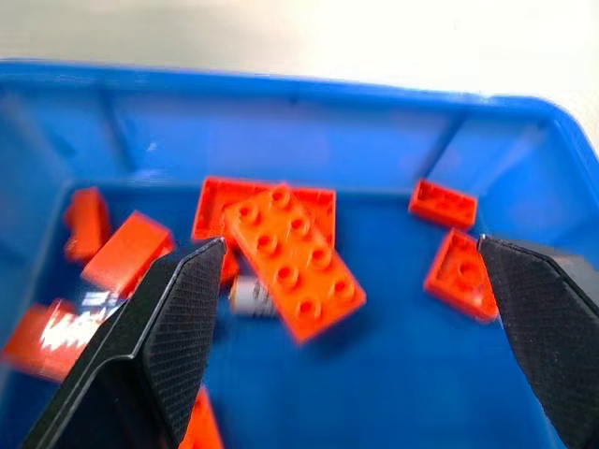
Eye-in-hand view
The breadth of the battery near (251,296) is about 16 mm.
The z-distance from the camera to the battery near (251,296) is 147 mm.
